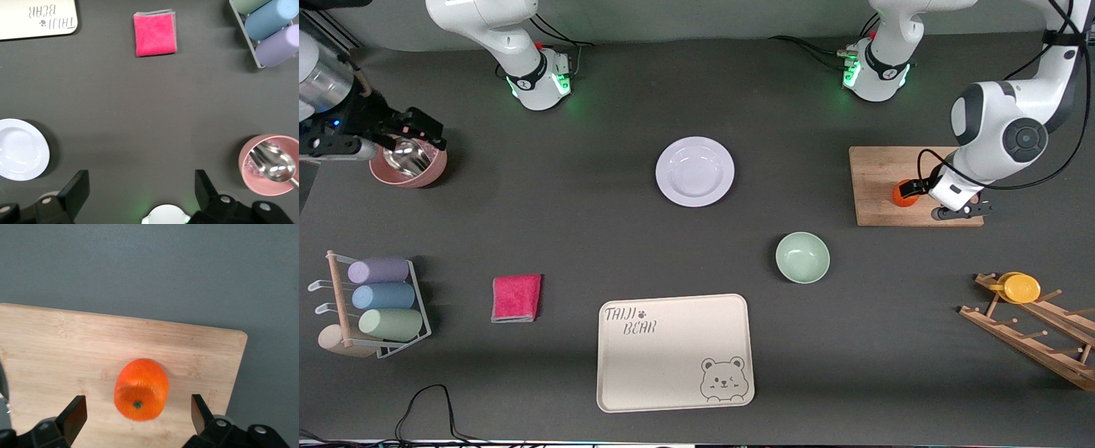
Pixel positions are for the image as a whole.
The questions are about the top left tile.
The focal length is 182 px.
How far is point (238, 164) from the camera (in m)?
0.632
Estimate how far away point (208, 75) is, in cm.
56.7
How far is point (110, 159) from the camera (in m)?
0.631
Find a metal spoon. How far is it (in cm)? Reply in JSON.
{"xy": [275, 163], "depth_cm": 54.9}
